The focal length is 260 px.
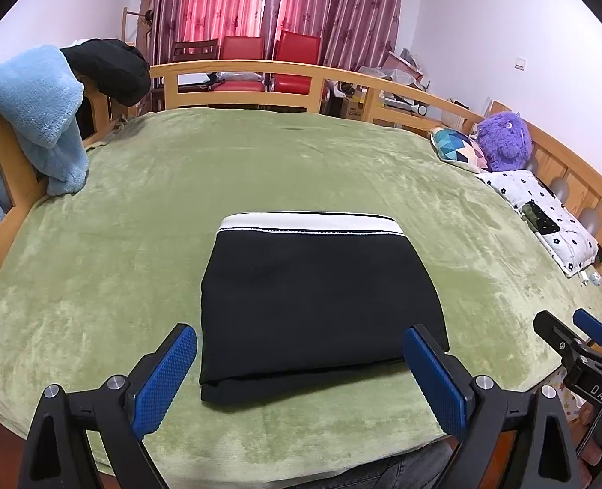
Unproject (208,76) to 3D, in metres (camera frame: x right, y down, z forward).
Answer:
(-0.683, -1.258, 1.586)

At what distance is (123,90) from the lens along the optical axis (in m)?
0.615

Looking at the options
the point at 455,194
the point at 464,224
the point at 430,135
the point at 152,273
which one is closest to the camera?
the point at 152,273

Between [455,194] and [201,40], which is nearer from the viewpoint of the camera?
[455,194]

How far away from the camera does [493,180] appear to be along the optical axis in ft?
3.092

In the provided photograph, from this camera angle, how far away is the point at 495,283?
460 millimetres

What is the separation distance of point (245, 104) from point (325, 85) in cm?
97.2

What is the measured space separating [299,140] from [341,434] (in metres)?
0.838

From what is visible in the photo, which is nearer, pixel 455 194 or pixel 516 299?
pixel 516 299

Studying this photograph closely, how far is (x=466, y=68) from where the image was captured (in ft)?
4.395

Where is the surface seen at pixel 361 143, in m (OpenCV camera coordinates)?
(0.231, -0.388, 0.937)

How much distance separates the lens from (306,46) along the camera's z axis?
1752 millimetres

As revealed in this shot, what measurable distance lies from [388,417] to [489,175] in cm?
118.8

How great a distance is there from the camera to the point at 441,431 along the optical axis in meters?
0.239

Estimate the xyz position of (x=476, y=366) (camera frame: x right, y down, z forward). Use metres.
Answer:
(0.275, 0.188, 0.310)

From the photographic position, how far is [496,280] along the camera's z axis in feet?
1.541

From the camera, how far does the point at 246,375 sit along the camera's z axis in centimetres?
24.5

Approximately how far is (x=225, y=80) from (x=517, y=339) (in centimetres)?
207.7

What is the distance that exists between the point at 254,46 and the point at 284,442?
7.946 feet

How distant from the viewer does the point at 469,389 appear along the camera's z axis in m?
0.063

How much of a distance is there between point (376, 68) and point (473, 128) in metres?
1.340

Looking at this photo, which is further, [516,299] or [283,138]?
[283,138]

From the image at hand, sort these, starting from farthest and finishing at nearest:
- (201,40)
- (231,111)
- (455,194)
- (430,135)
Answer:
(201,40), (430,135), (231,111), (455,194)
